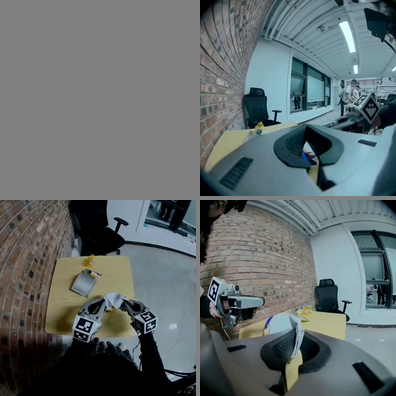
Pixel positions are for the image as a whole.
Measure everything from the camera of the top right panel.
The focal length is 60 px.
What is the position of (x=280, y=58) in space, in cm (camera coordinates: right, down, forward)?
(-54.9, -115.3, 148.5)

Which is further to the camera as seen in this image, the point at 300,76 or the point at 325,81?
the point at 325,81

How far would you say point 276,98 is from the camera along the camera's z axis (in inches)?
59.03

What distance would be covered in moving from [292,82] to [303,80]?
0.563m

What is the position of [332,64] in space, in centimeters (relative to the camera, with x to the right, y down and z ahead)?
(199.5, -197.6, 273.9)

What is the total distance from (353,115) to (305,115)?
83.40 inches

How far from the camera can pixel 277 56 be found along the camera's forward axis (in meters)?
1.440

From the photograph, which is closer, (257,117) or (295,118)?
(257,117)

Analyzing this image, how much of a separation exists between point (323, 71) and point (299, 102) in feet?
8.300

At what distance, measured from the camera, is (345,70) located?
9.836 ft

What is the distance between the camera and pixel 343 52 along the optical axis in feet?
5.151

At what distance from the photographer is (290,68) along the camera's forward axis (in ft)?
5.636

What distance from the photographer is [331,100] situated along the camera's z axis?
3988mm

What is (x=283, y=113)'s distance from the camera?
1.630 m

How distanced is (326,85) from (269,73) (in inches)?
140.95

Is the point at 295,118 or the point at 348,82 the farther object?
the point at 348,82

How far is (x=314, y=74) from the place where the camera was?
3.033 m
